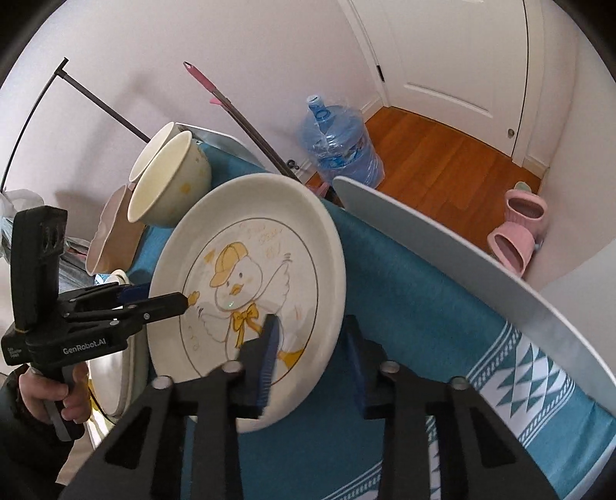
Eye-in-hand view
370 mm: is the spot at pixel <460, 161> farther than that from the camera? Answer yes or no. Yes.
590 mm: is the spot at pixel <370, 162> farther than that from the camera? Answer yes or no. Yes.
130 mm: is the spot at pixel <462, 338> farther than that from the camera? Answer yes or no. No.
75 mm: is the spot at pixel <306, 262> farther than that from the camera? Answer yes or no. Yes.
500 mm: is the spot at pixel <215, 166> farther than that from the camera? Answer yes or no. No.
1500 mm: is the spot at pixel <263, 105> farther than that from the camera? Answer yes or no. No.
